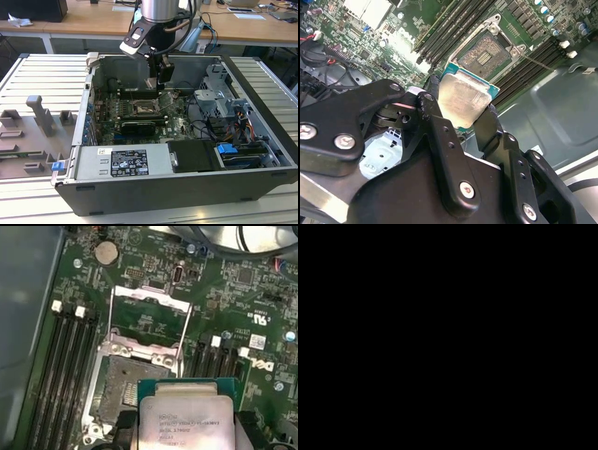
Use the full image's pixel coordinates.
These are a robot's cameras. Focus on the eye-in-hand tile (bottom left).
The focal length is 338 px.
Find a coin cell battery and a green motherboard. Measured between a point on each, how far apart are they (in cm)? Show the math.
Coin cell battery: pixel (104, 251), depth: about 29.2 cm
Green motherboard: pixel (272, 297), depth: about 29.1 cm
Gap in the image plane: about 15.0 cm
Depth gap = 29.2 - 29.1 = 0.1 cm
Straight-line distance = sqrt(gap in the image plane^2 + depth gap^2) = sqrt(15.0^2 + 0.1^2) = 15.0 cm
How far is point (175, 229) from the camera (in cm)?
30.8
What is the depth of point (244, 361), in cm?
27.5
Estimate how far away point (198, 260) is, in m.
0.297
